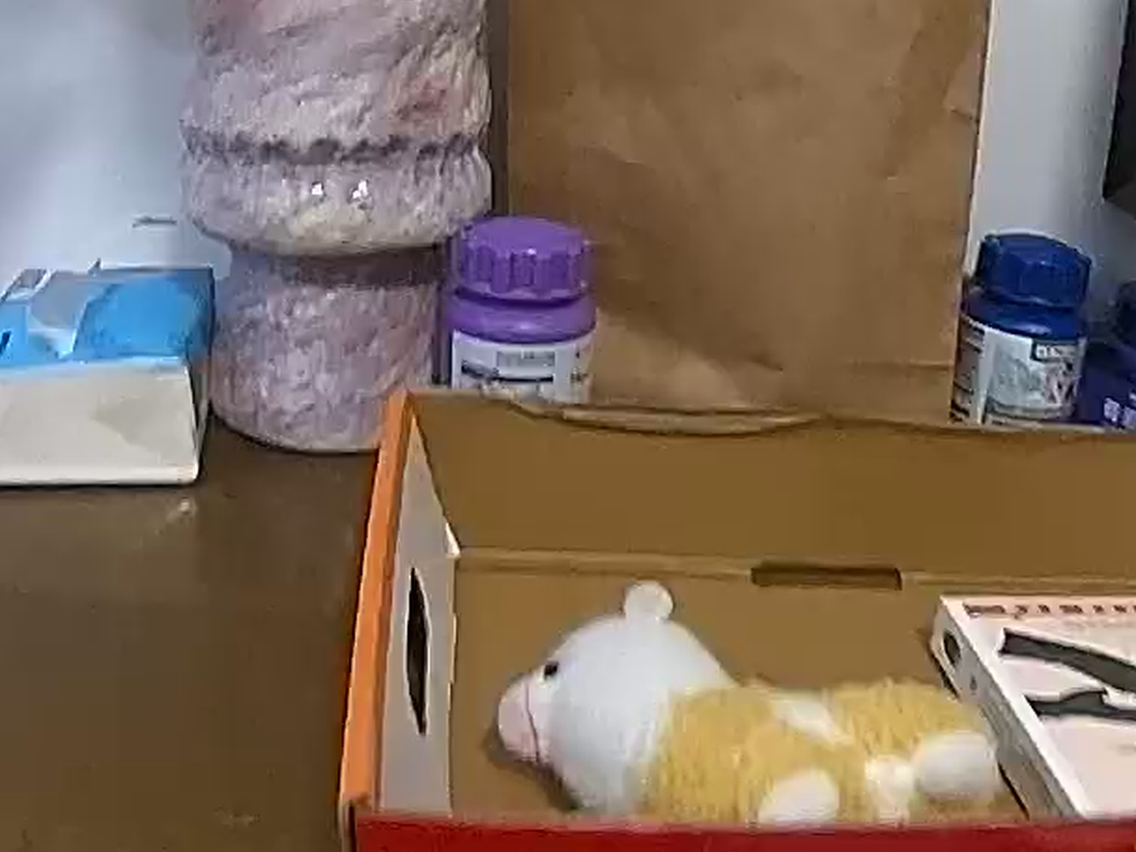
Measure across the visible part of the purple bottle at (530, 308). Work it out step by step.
True span ≈ 5.9 cm
Edges: (447, 300), (593, 314)
Span in pixels = √((593 - 447)² + (314 - 300)²) = 147 px
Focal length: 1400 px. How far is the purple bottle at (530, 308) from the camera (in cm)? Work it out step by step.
Distance from the camera = focal length · true span / span in pixels = 1400 · 5.9 / 147 = 56.2 cm
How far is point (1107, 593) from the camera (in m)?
0.536
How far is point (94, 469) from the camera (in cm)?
54.6
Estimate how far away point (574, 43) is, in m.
0.565
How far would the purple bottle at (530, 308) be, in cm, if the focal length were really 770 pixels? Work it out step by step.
Distance from the camera = focal length · true span / span in pixels = 770 · 5.9 / 147 = 30.9 cm
